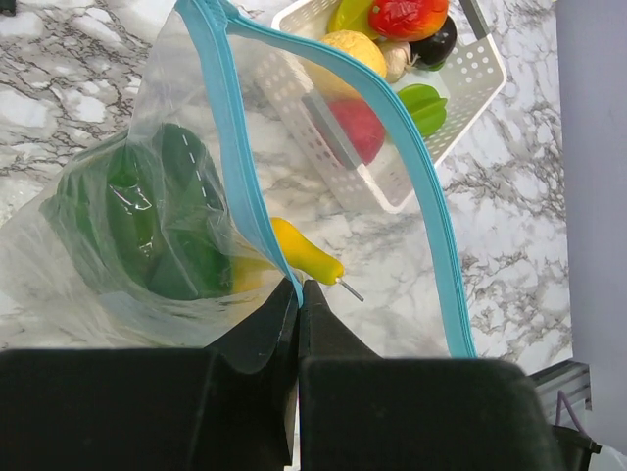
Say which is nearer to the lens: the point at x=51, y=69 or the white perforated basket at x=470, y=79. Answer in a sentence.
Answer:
It's the point at x=51, y=69.
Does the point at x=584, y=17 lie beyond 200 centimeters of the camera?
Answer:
Nope.
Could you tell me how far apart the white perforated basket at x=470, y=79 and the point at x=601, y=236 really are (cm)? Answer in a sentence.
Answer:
They're about 44.2 centimeters apart.
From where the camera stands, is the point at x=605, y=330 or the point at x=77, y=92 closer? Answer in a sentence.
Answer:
I'd say the point at x=77, y=92.
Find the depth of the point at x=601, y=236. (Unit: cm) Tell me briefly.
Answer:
Looks like 72.8 centimeters.
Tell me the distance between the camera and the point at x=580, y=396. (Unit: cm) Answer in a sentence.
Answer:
It's about 76.1 centimeters away.
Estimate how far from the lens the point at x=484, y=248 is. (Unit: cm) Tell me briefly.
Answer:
Around 60.2 centimeters.
